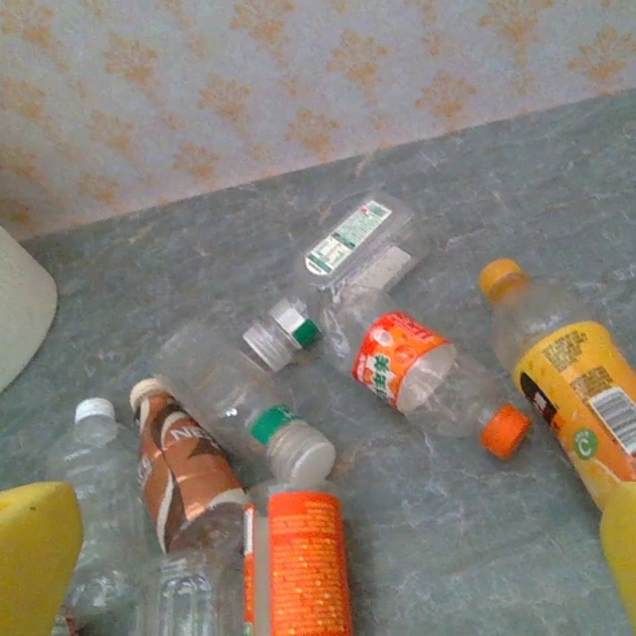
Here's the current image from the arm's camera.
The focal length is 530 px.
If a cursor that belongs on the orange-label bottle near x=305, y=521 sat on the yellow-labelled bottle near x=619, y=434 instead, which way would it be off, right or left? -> right
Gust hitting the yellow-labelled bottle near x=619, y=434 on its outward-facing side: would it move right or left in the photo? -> left
